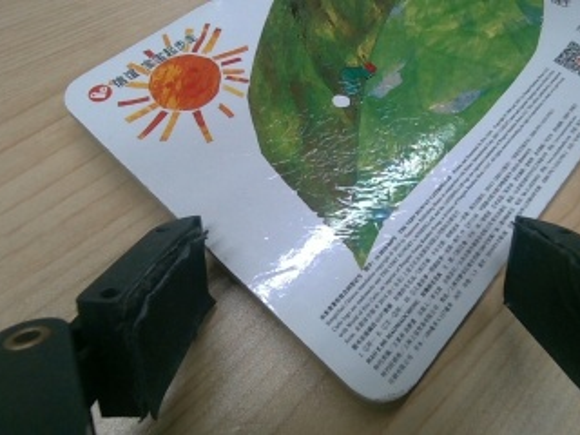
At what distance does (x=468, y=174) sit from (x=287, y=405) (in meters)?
0.08

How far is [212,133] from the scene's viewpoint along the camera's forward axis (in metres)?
0.12

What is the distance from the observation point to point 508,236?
0.10 meters

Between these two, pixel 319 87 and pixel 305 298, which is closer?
pixel 305 298

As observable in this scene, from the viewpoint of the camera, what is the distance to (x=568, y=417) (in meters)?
0.09

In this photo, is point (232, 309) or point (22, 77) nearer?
point (232, 309)

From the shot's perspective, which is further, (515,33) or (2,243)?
(515,33)

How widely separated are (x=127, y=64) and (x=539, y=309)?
0.448ft

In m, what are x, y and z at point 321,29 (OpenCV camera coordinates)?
(0.011, -0.065, 0.134)

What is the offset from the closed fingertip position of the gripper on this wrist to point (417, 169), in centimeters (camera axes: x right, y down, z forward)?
(2.1, -2.2, 0.1)

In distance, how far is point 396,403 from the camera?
92mm

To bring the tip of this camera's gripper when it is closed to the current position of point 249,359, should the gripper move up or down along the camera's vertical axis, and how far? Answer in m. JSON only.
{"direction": "down", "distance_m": 0.027}

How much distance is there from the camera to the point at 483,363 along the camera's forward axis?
3.80 inches

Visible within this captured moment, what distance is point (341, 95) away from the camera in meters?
0.12

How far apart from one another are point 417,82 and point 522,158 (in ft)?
0.13

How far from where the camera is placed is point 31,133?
0.13 metres

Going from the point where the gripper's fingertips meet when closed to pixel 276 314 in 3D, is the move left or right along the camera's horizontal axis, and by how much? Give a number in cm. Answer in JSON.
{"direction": "left", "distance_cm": 2.0}

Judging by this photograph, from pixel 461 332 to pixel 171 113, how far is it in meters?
0.10

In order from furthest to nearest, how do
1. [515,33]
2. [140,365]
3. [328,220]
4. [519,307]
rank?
[515,33], [328,220], [519,307], [140,365]

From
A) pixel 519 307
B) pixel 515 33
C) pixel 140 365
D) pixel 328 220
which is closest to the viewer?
pixel 140 365

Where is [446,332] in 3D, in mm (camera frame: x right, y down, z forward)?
(39, 29, 95)

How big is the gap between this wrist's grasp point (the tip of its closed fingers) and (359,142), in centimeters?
3.1

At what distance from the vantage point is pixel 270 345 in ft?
0.32

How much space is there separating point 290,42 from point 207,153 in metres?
0.05

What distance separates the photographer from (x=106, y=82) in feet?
0.42

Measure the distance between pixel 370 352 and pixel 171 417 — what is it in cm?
4.8

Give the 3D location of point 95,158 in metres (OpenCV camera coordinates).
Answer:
(-0.059, -0.018, 0.123)
